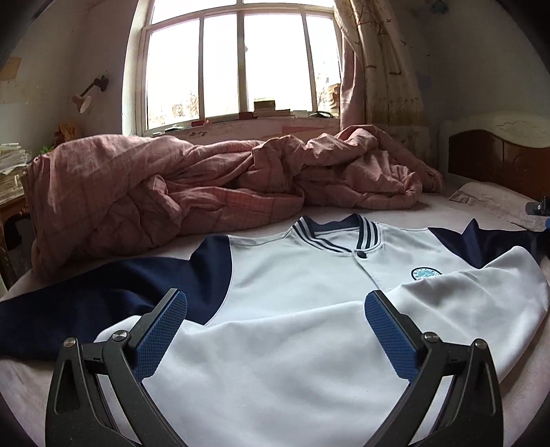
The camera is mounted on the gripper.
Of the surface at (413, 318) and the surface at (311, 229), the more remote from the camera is the surface at (311, 229).
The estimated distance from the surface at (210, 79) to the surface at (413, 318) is 151 cm.
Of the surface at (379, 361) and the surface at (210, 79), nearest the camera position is the surface at (379, 361).
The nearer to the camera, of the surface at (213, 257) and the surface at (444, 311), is the surface at (444, 311).
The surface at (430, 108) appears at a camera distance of 102 cm.
